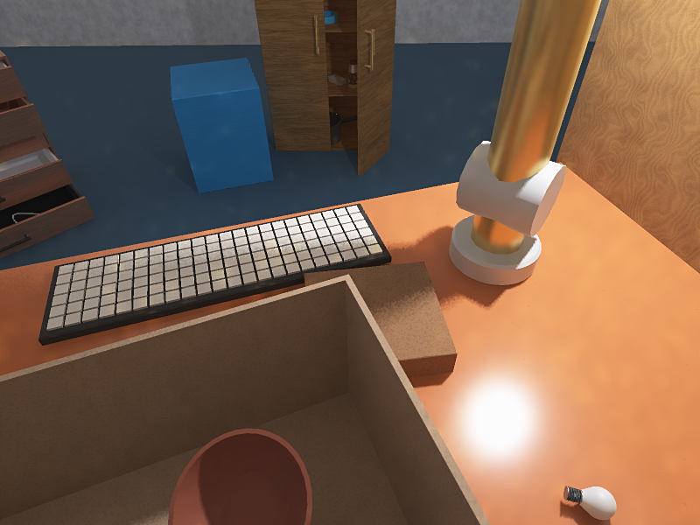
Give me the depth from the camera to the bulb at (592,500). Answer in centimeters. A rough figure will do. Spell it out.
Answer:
thirty-eight centimetres
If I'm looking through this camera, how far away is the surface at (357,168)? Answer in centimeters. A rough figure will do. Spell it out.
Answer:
one hundred ninety-seven centimetres
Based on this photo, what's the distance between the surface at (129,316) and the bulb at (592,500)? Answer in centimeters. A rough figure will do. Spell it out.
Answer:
fifty-one centimetres
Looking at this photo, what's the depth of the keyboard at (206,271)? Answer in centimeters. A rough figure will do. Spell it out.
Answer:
fifty-nine centimetres
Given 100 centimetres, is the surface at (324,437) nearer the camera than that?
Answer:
yes
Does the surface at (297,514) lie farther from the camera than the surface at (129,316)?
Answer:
no
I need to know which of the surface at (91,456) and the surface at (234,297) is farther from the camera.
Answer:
the surface at (234,297)
